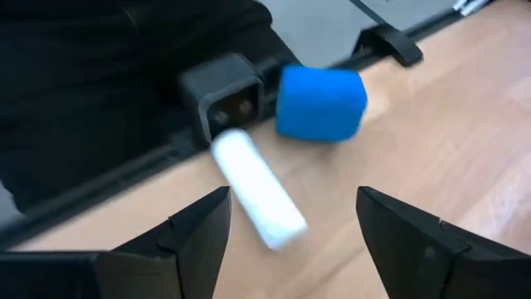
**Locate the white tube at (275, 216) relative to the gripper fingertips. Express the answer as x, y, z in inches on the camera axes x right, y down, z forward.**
(-0.2, 0.7, 1.4)

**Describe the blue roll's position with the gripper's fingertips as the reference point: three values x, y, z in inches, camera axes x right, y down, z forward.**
(1.0, -1.9, 2.6)

